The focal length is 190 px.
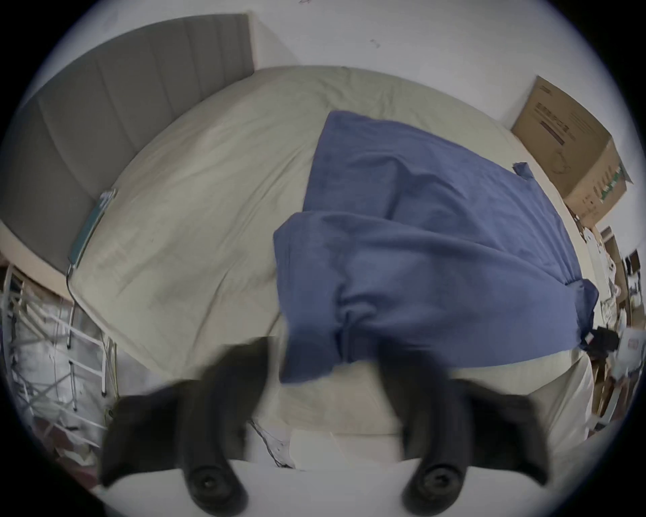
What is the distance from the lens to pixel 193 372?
4.32 inches

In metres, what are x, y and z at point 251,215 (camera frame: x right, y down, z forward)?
(-0.069, -0.042, 0.173)

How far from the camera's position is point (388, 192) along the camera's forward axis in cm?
19.3

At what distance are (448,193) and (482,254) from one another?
8.7 cm

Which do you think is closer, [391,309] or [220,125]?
[391,309]

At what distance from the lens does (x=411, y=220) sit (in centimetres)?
18.3

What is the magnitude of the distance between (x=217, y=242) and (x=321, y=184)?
0.396 ft

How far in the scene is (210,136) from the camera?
0.829 ft

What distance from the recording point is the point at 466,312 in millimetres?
150

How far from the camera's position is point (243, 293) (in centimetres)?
14.0

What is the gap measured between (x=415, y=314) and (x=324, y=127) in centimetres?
28.9

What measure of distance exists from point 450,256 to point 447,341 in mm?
92

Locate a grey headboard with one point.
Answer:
(122, 115)

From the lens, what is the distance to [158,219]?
0.172m

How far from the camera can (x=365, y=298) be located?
15.7 centimetres

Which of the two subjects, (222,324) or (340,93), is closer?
(222,324)

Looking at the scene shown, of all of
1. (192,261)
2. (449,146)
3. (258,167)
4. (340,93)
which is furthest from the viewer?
(340,93)

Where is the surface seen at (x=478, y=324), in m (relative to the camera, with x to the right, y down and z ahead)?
(0.154, 0.065, 0.142)
